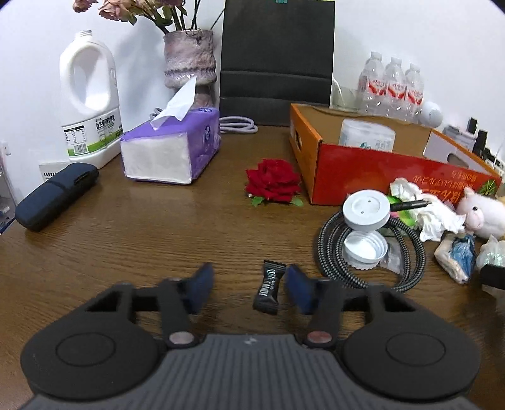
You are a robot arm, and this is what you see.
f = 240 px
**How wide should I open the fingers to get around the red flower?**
approximately 5.5 cm

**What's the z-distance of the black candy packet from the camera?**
approximately 14.6 cm

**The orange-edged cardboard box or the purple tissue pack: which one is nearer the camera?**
the orange-edged cardboard box

